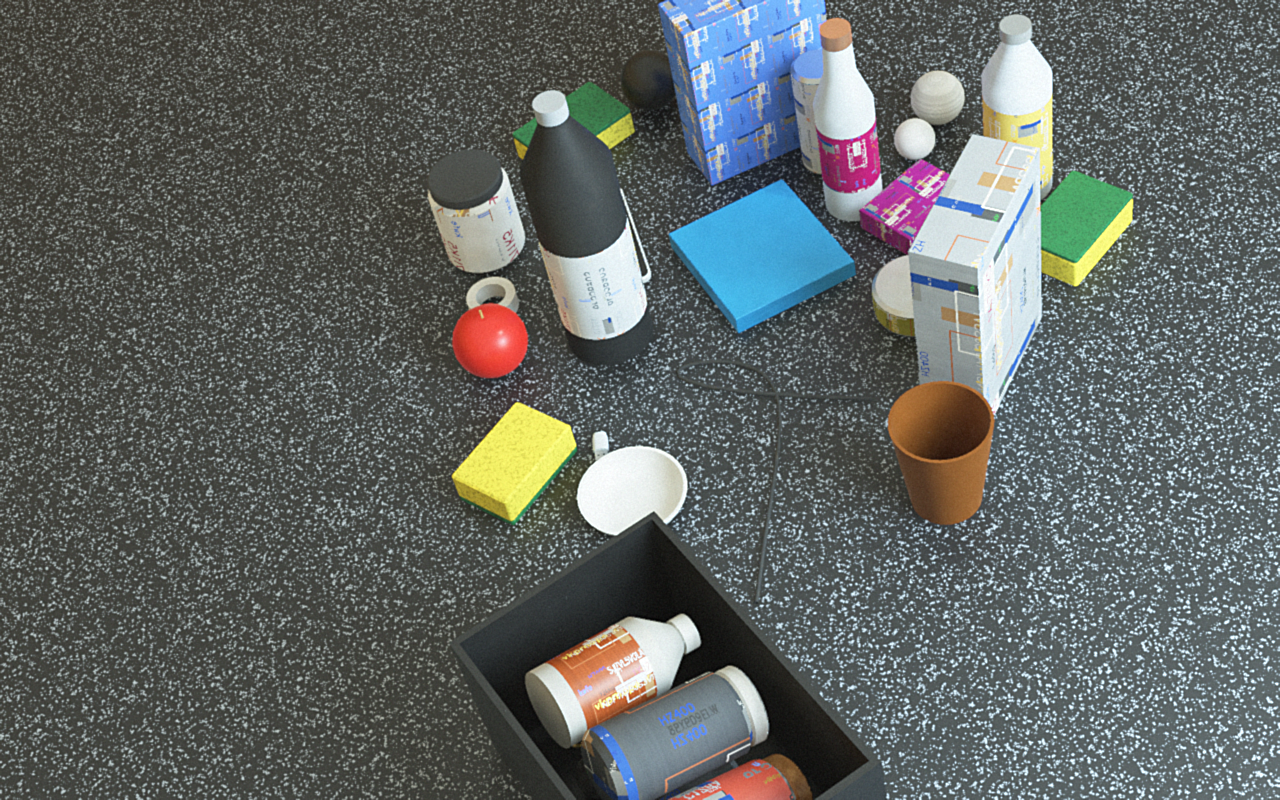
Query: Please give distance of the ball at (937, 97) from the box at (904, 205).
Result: About 0.14 m.
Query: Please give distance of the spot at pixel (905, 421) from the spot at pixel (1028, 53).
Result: About 0.40 m.
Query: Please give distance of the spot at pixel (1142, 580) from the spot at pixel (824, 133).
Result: About 0.55 m.
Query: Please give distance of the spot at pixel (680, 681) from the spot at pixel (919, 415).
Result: About 0.32 m.
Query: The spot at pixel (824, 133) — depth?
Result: Its depth is about 1.92 m.
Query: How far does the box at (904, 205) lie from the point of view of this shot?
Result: Roughly 1.97 m.
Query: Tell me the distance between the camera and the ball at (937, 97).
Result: 2.03 m from the camera.
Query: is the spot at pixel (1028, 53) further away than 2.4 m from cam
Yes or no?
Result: no
